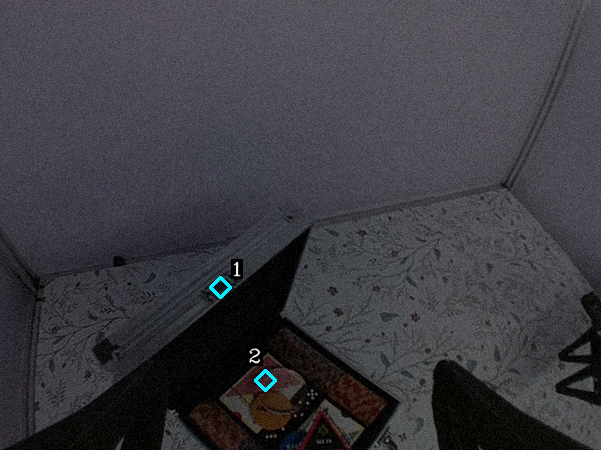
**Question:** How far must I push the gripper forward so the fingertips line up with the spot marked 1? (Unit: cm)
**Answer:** 11.7 cm

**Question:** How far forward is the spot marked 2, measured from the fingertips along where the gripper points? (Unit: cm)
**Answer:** 18.3 cm

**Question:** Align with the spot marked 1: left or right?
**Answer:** Left

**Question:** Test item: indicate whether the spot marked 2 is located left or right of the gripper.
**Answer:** Left

